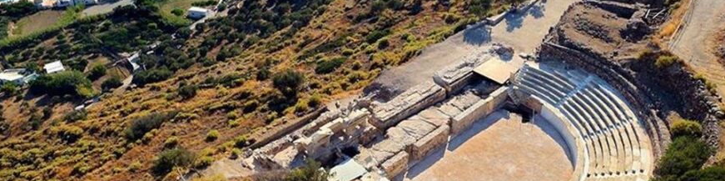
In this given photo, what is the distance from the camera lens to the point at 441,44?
4218 cm

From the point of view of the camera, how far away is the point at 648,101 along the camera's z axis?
3057cm

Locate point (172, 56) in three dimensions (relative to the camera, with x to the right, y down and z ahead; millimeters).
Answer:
(-21215, -3819, 70415)

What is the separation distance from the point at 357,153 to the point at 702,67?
59.5 ft

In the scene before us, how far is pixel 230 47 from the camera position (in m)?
68.6

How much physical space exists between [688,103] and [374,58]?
20844 millimetres

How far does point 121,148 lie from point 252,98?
27.9ft

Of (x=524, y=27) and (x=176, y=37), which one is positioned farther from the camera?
(x=176, y=37)

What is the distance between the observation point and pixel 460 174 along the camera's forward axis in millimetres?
30035

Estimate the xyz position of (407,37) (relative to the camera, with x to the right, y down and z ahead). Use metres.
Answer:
(3.47, -4.03, 47.42)

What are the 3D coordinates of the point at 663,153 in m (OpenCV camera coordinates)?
(13.23, 2.74, 26.51)

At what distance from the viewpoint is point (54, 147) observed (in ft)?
144

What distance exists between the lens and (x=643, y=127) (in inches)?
1172

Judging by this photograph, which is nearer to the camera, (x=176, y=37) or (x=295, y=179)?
(x=295, y=179)

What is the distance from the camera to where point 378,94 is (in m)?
37.1

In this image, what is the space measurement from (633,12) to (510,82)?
33.3 feet

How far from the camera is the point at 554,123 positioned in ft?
109

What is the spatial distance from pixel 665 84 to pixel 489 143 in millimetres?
9455

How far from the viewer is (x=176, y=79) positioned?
58.1 m

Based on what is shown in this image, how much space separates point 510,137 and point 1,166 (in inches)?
1329

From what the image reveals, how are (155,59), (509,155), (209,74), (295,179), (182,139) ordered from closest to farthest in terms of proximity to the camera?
(295,179) < (509,155) < (182,139) < (209,74) < (155,59)

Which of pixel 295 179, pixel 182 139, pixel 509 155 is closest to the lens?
pixel 295 179
